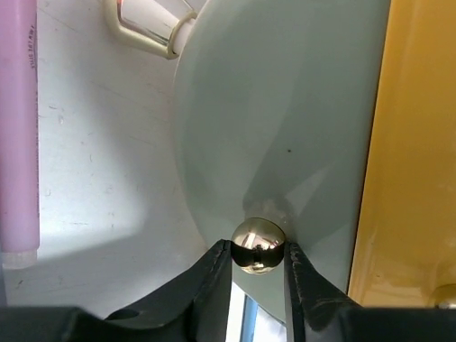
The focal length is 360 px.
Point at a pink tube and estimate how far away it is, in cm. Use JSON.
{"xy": [12, 6], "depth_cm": 9.1}
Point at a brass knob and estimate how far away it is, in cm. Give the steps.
Pixel: (258, 239)
Edge pixels: (258, 217), (258, 273)
Apparent span = 273 - 217 = 56 px
Physical span ≈ 2.3 cm
Depth = focal length · physical span / apparent span = 360 · 2.3 / 56 = 14.8 cm
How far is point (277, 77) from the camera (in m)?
0.110
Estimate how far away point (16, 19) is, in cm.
9.2
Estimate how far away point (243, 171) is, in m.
0.137
